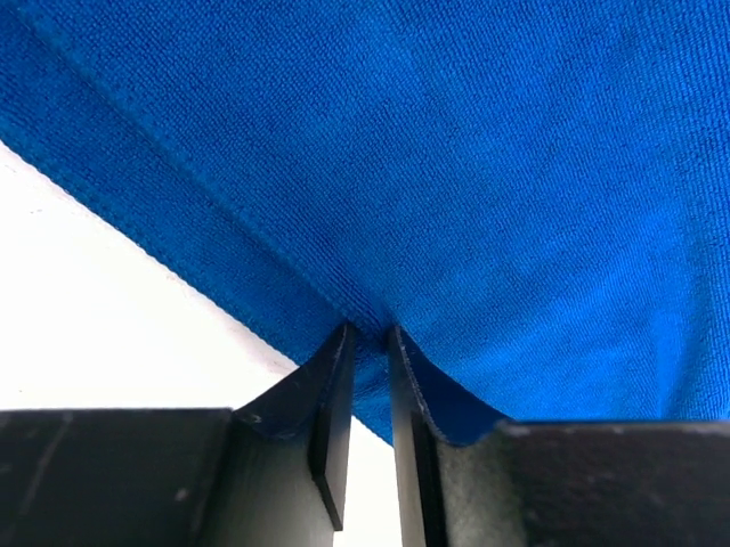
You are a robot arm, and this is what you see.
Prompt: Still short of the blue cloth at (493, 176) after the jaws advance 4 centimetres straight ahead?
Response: No.

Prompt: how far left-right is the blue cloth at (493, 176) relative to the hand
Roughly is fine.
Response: Right: 4 centimetres.

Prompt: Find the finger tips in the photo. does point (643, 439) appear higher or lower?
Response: Lower.

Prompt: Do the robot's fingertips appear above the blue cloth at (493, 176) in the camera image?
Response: No.

